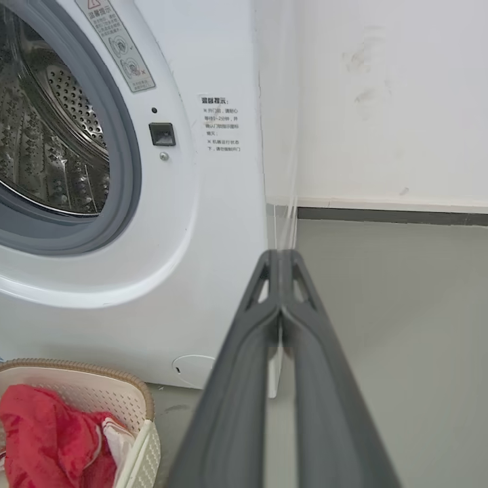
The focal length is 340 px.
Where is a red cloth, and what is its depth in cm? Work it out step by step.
Pixel: (55, 441)
Opposite edges: (7, 436), (102, 436)
Apparent size = 102 - 7 = 95 px
True size: about 12.6 cm
Distance from the camera = focal length * true size / apparent size = 340 * 12.6 / 95 = 45.1 cm
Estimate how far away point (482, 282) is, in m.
0.797
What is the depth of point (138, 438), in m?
0.403
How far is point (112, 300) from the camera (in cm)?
46.7
